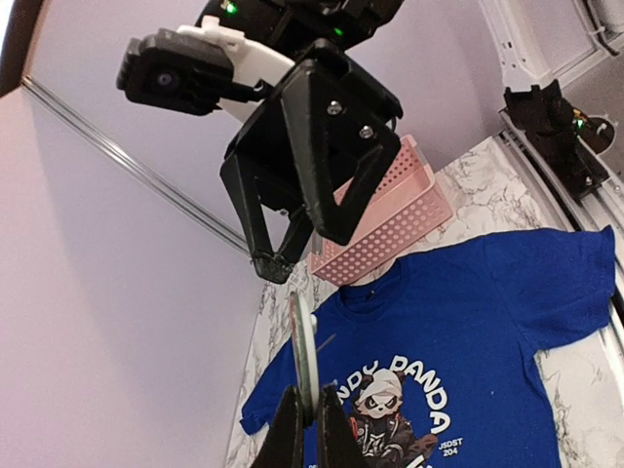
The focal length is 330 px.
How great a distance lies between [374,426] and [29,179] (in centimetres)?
85.4

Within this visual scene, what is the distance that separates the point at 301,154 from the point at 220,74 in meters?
0.062

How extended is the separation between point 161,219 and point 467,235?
71.2cm

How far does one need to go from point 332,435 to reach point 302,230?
0.405 feet

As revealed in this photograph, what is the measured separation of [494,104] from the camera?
1.932 feet

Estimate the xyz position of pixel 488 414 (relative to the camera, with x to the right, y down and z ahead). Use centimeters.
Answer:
(20.4, 21.1, 29.9)

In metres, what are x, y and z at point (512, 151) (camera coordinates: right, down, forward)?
(0.370, -0.141, 0.518)

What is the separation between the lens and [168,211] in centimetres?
83.5

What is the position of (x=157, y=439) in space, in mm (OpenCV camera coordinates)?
(-301, 416, 521)

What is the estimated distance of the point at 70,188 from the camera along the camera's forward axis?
0.653 m

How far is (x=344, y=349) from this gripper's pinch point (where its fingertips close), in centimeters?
48.3

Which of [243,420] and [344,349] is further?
[243,420]

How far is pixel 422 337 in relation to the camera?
17.34 inches

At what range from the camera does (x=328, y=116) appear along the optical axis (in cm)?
14.4

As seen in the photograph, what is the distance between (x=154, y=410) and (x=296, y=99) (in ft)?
2.188

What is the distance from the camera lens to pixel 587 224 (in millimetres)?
338

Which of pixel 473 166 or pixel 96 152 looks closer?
pixel 473 166

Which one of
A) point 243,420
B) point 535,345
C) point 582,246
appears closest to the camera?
point 535,345

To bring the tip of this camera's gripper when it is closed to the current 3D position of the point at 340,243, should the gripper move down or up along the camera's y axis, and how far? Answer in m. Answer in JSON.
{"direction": "up", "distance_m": 0.047}

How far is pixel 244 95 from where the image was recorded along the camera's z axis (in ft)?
0.558

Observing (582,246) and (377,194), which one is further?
(377,194)

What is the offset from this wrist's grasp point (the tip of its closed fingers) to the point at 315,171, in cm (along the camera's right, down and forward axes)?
(0.2, -7.5, 3.6)

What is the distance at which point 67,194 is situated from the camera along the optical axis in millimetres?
641

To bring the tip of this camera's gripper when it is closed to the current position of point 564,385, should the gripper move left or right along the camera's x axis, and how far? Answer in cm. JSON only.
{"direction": "right", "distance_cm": 26.9}

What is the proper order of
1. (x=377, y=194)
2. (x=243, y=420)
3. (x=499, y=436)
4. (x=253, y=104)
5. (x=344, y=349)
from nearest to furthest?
(x=253, y=104), (x=499, y=436), (x=344, y=349), (x=243, y=420), (x=377, y=194)

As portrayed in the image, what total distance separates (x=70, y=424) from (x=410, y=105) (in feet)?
2.950

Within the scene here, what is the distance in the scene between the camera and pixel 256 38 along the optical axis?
0.198 meters
